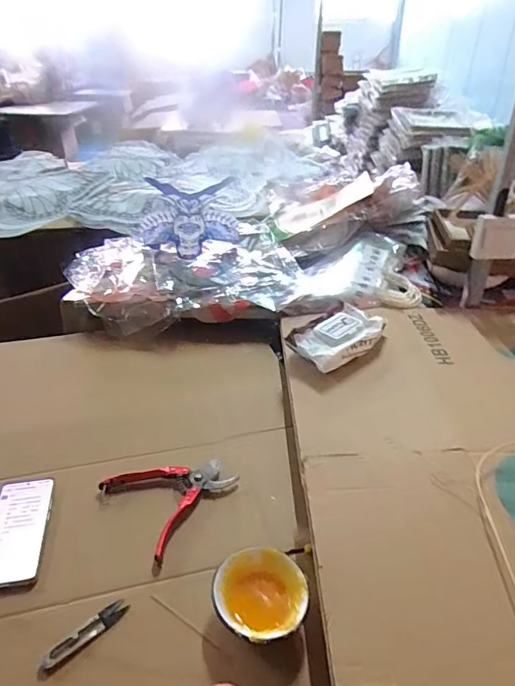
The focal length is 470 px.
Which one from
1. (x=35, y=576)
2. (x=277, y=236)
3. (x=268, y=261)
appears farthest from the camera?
(x=277, y=236)

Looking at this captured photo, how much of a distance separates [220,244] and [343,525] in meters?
0.871

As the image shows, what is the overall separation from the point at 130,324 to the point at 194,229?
348 millimetres

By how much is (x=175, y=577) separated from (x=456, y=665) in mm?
330

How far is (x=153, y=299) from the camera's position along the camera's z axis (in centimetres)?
106.9

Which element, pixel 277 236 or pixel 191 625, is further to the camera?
pixel 277 236

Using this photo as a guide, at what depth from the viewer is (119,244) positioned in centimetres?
140.3

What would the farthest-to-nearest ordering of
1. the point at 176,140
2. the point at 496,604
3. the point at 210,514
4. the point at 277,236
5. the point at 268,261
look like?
1. the point at 176,140
2. the point at 277,236
3. the point at 268,261
4. the point at 210,514
5. the point at 496,604

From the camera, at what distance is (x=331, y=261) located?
1258 mm

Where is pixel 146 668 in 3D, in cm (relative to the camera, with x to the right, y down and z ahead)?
(-12.2, 35.7, 51.7)

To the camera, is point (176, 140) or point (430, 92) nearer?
point (430, 92)

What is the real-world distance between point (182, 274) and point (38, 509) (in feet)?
2.088

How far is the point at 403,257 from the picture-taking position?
1.216 m

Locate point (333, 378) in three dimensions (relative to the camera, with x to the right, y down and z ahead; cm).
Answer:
(13.8, 6.4, 85.7)

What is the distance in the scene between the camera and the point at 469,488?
61.7cm

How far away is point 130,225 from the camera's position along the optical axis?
148.9cm

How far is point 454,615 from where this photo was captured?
52.5 cm

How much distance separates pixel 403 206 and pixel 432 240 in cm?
24.0

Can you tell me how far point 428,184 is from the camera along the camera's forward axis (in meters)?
1.380

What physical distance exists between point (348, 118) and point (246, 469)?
2.220m

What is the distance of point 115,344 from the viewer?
1.080 meters

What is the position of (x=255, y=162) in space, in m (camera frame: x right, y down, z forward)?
(-0.012, -0.902, 2.306)
